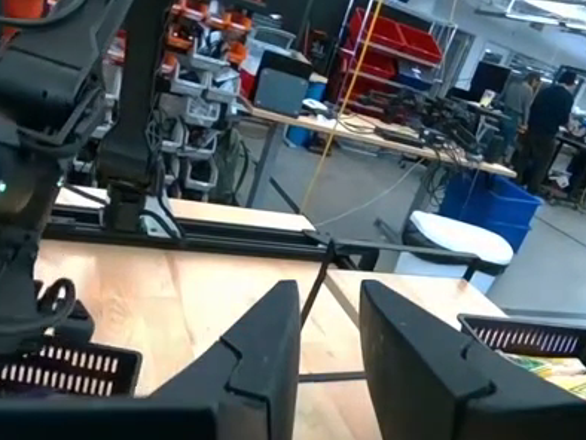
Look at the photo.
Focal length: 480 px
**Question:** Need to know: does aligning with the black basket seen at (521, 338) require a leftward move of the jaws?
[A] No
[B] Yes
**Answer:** A

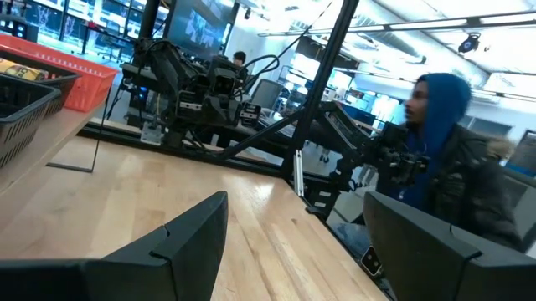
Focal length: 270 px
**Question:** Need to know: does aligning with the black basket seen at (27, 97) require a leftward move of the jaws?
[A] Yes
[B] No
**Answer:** A

